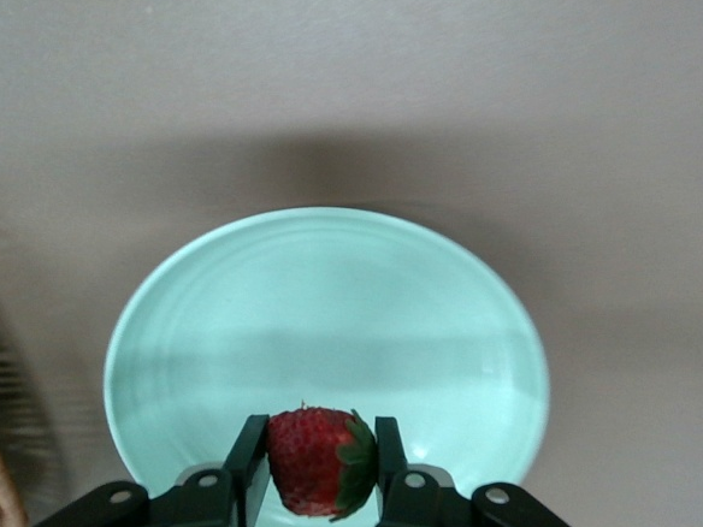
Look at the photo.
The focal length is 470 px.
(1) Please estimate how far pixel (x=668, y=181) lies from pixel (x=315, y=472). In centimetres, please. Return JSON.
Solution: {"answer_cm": 18.6}
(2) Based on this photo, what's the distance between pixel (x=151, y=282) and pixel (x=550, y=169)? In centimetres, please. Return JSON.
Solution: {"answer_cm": 17.2}
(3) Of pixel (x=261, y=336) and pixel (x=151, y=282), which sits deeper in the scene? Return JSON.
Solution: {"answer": "pixel (x=261, y=336)"}
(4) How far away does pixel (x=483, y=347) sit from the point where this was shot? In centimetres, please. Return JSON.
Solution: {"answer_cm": 21.5}
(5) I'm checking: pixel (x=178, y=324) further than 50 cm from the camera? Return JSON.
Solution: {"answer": false}
